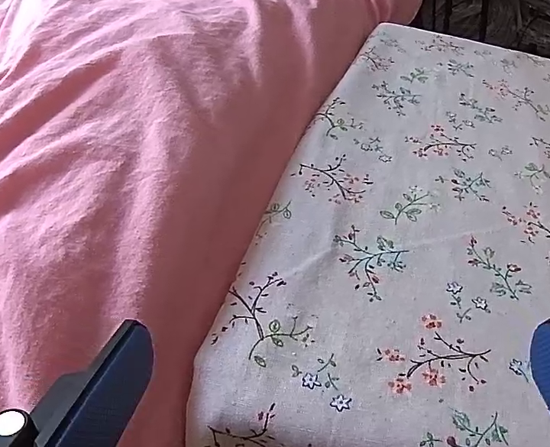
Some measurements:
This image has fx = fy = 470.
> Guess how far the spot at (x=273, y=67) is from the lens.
15.3in
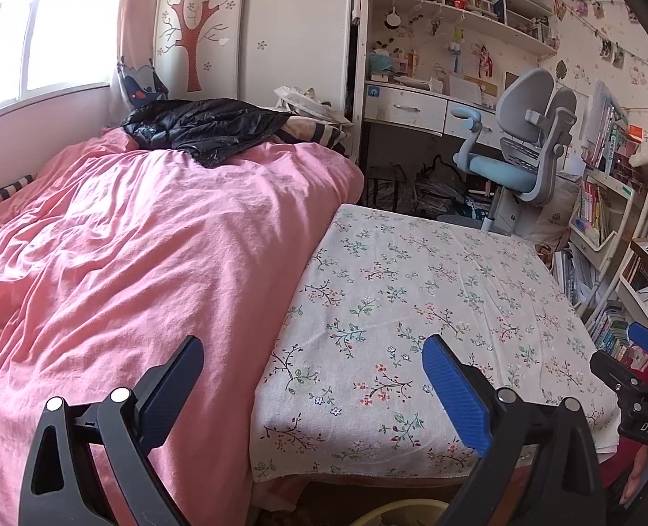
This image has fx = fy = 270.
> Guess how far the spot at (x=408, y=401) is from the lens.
9.0in
